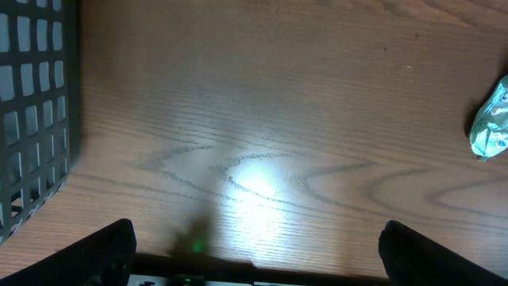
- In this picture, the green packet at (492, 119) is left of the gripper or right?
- right
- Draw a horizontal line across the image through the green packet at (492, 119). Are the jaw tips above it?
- no
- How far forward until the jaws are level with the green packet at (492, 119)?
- roughly 22 cm
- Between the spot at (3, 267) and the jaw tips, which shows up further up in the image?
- the jaw tips
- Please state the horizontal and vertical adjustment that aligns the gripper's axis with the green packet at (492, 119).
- right 29 cm, then down 4 cm
